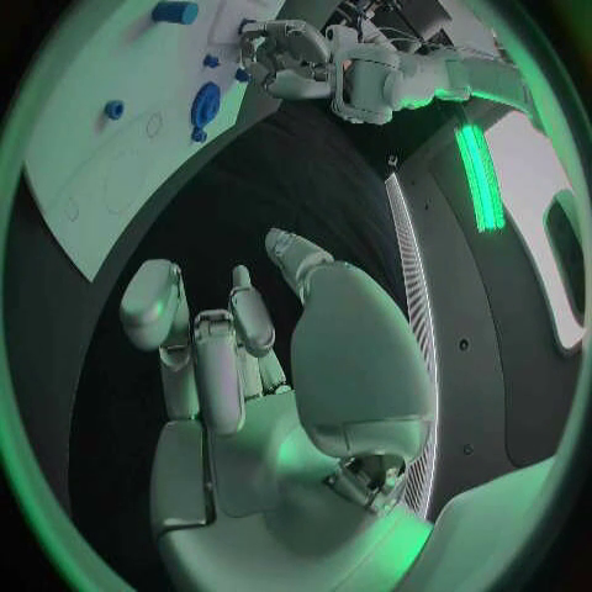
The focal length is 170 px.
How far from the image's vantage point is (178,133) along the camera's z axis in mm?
159

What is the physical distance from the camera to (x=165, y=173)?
18.3 centimetres

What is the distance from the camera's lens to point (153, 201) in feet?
0.65

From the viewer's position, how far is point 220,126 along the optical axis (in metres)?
0.25

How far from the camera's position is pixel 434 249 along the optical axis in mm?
1240

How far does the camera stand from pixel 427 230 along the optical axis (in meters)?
1.38

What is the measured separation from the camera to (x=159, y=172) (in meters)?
0.17

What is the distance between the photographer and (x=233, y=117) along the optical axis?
0.28 m

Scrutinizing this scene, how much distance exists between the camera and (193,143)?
20.7 cm
